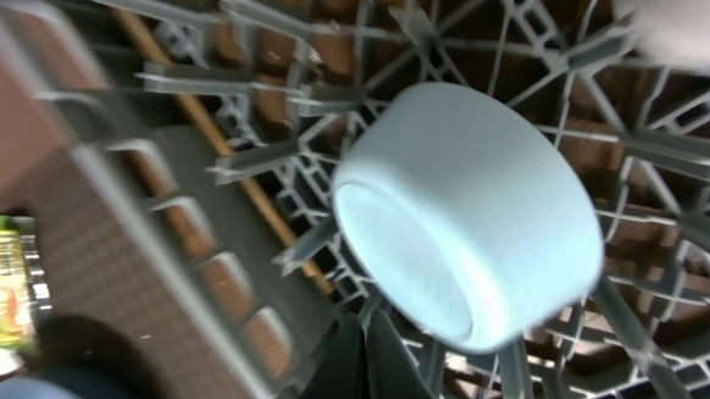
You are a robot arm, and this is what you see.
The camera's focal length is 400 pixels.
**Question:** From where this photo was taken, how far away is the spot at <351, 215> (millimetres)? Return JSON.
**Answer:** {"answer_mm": 172}

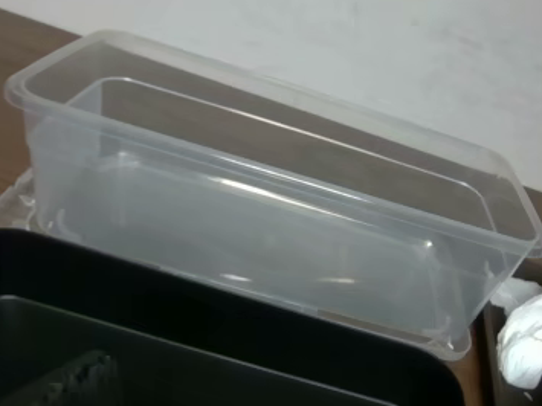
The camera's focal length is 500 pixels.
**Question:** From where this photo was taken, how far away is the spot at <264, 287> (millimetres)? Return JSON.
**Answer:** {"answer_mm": 324}

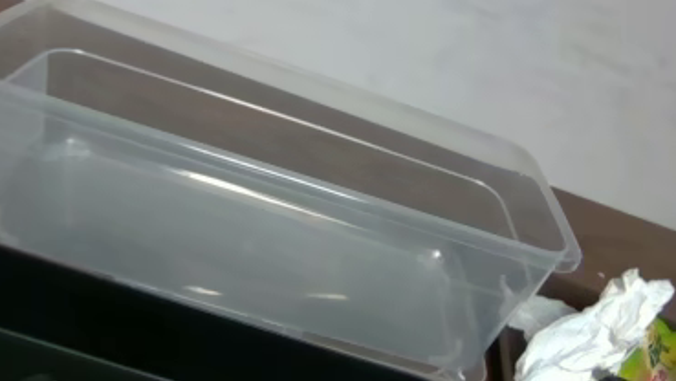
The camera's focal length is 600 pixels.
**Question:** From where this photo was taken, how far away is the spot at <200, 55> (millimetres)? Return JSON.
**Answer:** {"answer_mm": 382}

